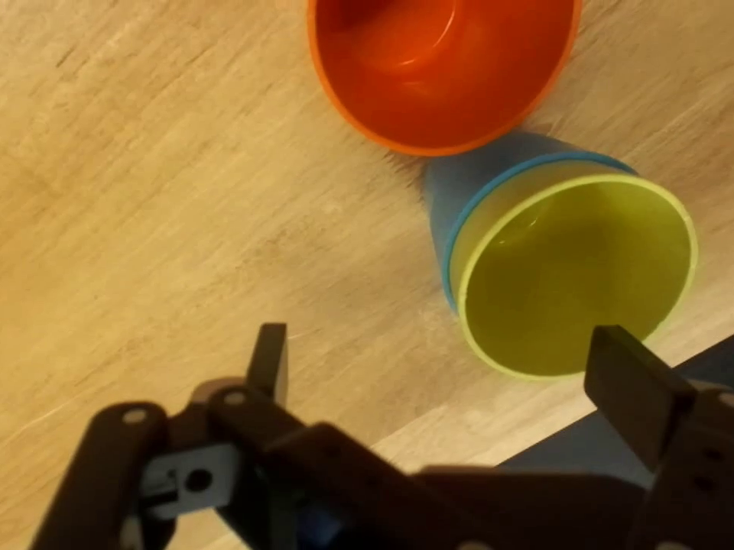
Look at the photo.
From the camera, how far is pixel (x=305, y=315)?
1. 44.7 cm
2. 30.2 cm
2.
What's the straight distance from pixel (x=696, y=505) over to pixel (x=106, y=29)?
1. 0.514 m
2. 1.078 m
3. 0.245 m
3.
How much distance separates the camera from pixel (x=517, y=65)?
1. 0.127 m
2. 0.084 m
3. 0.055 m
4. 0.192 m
4.
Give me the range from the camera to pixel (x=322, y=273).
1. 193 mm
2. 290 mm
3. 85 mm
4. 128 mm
2.
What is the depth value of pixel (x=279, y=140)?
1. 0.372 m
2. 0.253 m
2.
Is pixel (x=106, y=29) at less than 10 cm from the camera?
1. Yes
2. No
2.
